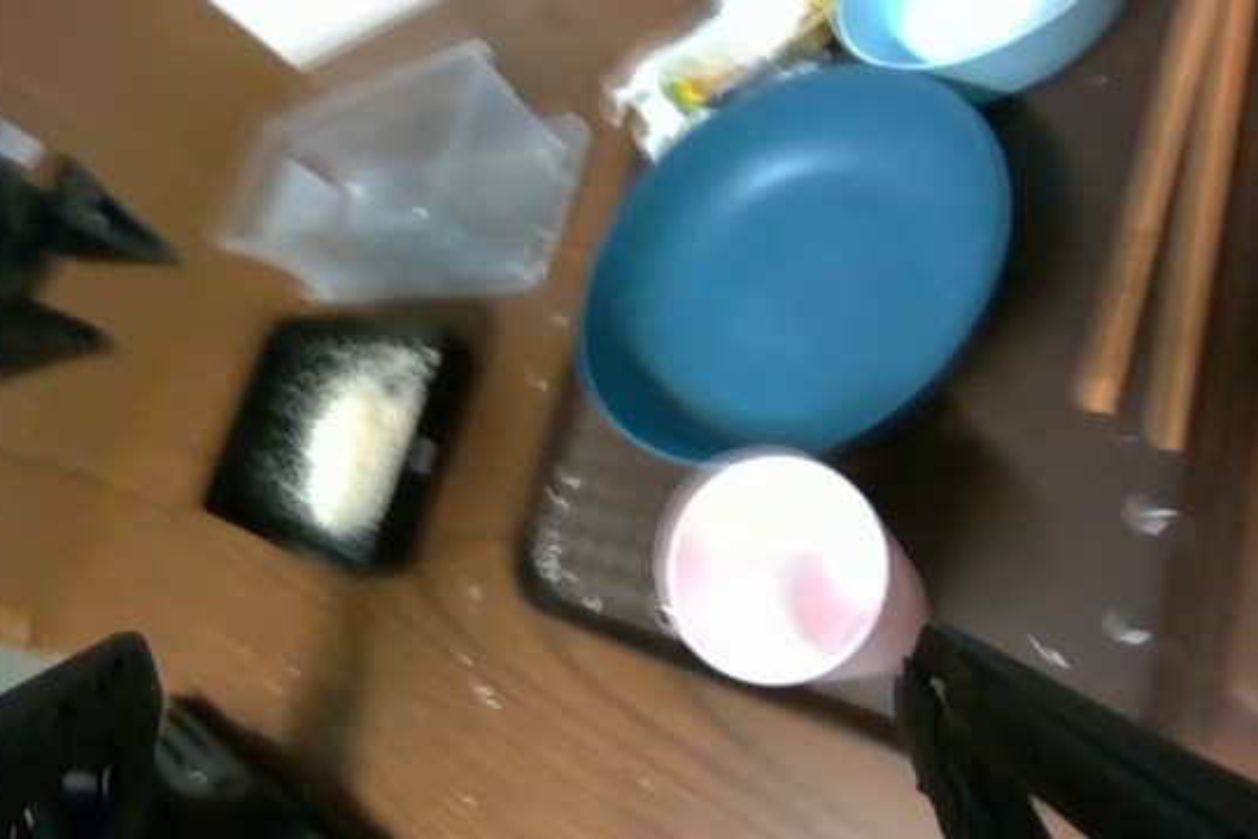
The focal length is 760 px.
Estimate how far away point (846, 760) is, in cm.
29.4
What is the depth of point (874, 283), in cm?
34.7
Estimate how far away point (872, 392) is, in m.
0.330
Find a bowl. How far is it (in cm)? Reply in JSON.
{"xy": [993, 45], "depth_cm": 31.1}
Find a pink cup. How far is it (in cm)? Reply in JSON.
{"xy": [790, 586], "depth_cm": 29.6}
